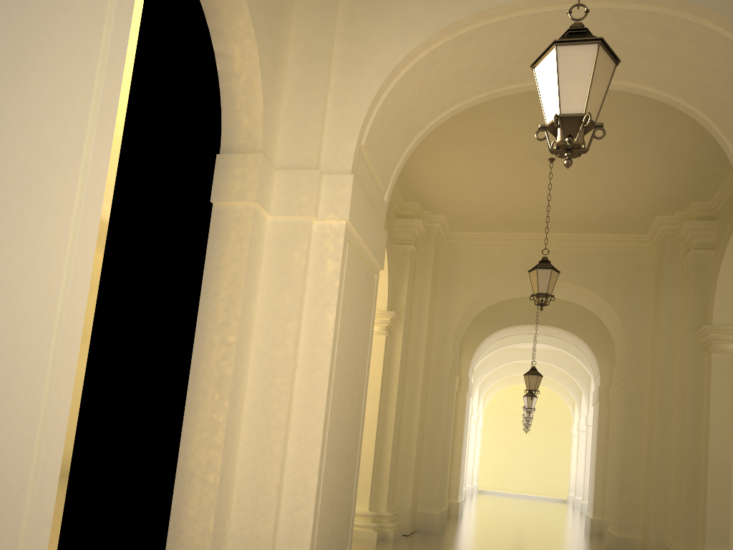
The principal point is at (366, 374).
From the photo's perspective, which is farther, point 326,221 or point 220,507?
point 326,221

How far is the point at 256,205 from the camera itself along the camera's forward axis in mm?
5394

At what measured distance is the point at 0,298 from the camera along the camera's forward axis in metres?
2.02

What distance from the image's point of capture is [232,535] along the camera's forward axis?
17.4 feet

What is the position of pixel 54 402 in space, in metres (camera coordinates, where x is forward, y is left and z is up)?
(2.28, 1.13, -0.10)

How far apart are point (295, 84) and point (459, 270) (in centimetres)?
868

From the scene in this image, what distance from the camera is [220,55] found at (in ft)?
17.4

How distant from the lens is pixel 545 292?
32.3 ft

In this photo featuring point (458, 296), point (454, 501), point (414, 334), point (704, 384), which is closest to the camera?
point (704, 384)

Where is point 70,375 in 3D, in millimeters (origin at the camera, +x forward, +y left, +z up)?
(2349, 1109, -2)

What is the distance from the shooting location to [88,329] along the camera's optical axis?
1885 cm

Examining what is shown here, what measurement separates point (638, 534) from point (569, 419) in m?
27.0

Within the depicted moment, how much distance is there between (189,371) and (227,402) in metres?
0.44

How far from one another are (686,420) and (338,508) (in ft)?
25.2

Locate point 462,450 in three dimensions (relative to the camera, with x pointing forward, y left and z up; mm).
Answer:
(17871, -2724, -2138)

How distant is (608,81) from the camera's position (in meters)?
3.61

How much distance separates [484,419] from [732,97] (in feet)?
114

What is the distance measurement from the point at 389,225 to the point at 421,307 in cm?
192

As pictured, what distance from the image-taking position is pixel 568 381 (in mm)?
29868

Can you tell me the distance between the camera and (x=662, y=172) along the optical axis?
10.3 meters

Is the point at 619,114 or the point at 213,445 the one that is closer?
the point at 213,445

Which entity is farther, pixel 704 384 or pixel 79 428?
pixel 704 384

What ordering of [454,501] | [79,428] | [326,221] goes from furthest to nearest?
[454,501], [326,221], [79,428]
